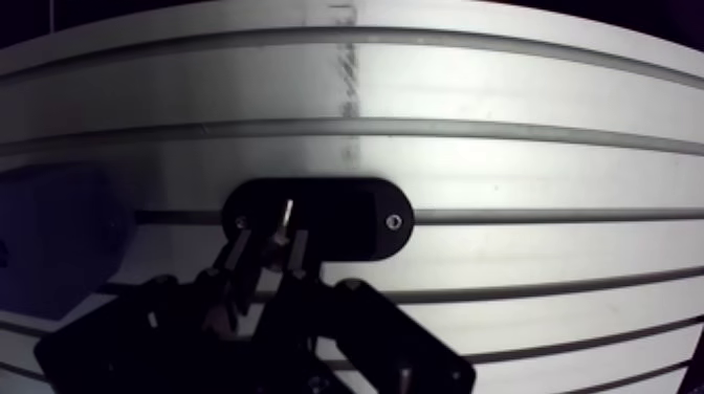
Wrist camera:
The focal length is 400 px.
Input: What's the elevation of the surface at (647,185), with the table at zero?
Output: 0 cm
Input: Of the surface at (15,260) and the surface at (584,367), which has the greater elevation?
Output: the surface at (15,260)
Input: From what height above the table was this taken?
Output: 22 cm
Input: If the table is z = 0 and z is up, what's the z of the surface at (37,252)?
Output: 7 cm
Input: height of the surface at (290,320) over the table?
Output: 12 cm
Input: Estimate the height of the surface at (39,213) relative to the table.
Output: 6 cm
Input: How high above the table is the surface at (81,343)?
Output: 13 cm
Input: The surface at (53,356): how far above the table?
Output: 14 cm
